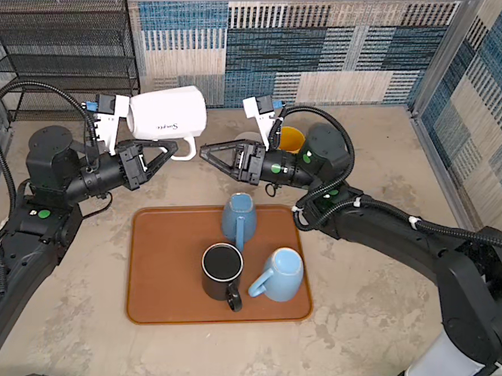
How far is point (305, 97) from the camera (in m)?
1.263
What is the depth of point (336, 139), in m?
0.644
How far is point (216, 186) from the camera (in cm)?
107.4
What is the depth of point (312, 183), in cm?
66.8
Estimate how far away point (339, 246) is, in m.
0.963
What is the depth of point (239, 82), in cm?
121.0
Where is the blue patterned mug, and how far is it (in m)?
(240, 221), 0.911 m
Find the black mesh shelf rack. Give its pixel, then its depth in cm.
(10, 34), 106.7 cm
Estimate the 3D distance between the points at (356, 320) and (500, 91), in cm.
58.5
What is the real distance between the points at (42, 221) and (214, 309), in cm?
44.4
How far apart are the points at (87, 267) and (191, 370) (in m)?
0.310
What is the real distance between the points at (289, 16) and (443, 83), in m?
0.467
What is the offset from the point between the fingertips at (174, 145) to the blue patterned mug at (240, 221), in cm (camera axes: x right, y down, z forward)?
12.9, 15.6, 21.0
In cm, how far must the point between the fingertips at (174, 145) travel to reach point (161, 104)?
7.1
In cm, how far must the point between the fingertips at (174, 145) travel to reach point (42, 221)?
23.6
